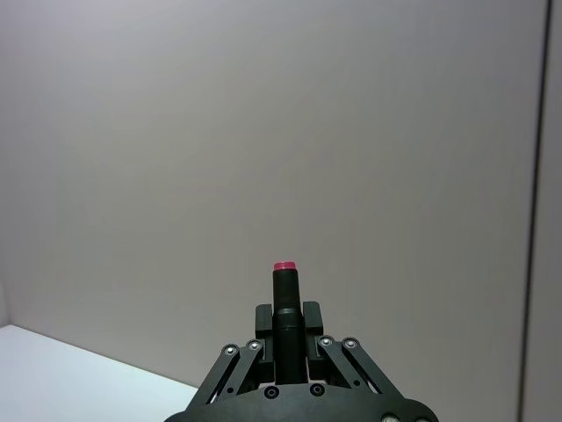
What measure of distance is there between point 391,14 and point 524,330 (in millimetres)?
330

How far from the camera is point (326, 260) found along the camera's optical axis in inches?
16.13

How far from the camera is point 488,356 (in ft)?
1.127

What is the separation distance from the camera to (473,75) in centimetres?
31.3

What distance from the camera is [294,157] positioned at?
16.03 inches

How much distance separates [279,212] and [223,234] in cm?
9.3

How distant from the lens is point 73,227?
60.0cm

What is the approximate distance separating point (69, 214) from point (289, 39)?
1.552 ft

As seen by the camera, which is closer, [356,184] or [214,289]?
[356,184]

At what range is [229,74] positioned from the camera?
426 millimetres

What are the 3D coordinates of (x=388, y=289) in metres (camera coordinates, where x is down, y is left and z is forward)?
(0.086, -0.121, 0.381)

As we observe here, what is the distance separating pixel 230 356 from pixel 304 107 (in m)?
0.317

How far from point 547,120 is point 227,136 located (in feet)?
1.088

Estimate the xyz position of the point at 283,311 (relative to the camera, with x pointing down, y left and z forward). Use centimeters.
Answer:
(4.3, -0.2, 15.0)

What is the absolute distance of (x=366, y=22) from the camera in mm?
348

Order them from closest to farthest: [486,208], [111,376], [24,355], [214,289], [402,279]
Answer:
[486,208]
[402,279]
[214,289]
[111,376]
[24,355]

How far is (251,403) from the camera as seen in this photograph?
97 mm

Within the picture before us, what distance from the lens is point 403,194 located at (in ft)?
1.174

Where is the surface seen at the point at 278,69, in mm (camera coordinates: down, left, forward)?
(-164, 0, 398)

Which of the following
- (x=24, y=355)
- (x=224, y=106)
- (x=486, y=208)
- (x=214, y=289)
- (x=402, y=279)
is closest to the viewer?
(x=486, y=208)

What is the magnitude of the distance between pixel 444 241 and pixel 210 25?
1.214 ft

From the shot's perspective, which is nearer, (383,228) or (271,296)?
(383,228)
